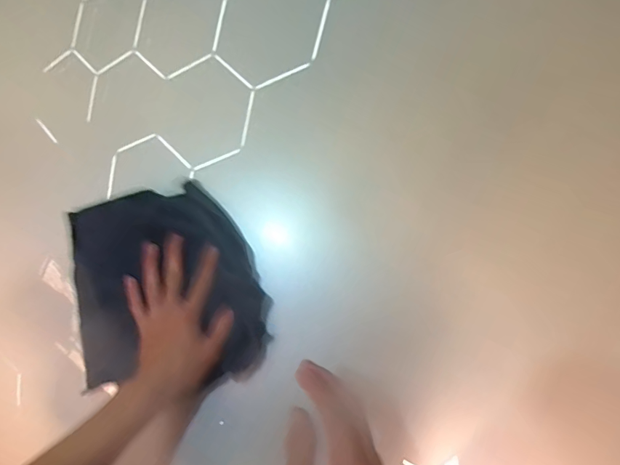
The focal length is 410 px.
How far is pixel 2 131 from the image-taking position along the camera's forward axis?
1.353 meters

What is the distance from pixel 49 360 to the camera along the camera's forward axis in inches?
60.05

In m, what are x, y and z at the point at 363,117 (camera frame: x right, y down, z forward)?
(0.205, -0.443, 1.590)

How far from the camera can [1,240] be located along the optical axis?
1446 mm

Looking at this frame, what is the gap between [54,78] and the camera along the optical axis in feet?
4.594

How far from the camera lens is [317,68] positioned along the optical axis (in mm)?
1603

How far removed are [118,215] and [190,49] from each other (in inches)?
58.15

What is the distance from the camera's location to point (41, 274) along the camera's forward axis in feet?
4.915

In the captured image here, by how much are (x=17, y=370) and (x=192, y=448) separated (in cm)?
69.4

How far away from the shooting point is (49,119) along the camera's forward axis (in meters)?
1.447

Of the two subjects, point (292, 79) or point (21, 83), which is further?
point (292, 79)

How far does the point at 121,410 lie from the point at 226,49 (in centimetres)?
174.6

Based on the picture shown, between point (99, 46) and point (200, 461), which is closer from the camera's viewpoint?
point (200, 461)

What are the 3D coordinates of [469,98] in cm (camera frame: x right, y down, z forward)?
(57.7, -48.5, 149.9)

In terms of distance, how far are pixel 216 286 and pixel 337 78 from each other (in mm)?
1306

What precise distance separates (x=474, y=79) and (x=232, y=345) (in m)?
1.405

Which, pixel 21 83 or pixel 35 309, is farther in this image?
pixel 35 309

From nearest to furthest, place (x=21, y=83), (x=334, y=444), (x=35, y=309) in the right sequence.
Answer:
(x=334, y=444), (x=21, y=83), (x=35, y=309)

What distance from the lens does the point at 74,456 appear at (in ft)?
1.231

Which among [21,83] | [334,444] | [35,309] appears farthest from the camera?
[35,309]

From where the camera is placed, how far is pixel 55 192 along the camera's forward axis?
61.87 inches

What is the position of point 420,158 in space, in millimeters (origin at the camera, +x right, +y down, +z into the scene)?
(417, -280, 1555)

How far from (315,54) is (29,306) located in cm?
150.5
